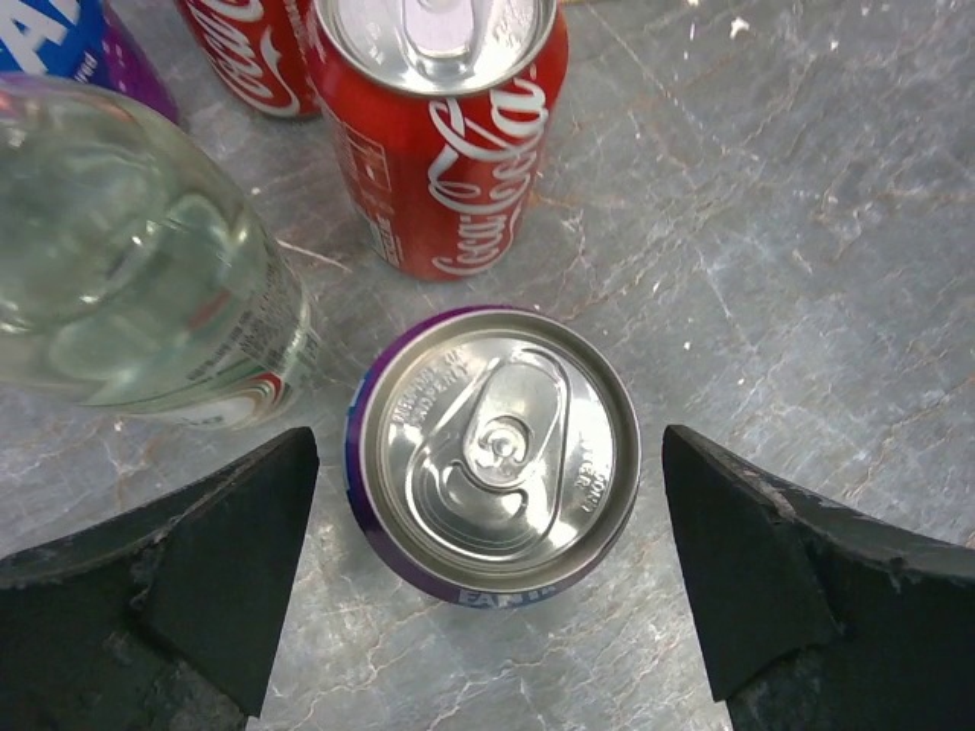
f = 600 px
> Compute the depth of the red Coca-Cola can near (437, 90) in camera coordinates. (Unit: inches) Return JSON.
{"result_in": 5.1}
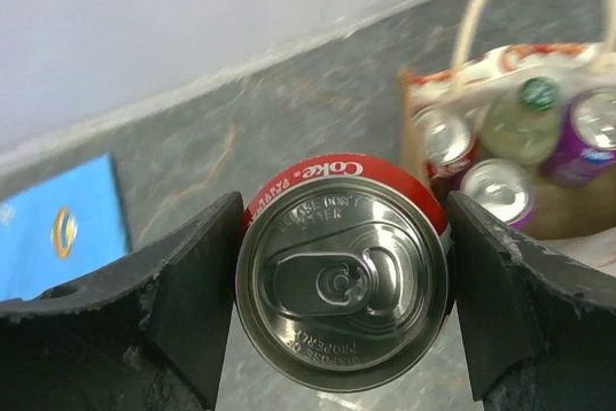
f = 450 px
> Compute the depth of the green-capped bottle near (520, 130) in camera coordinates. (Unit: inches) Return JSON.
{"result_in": 13.9}
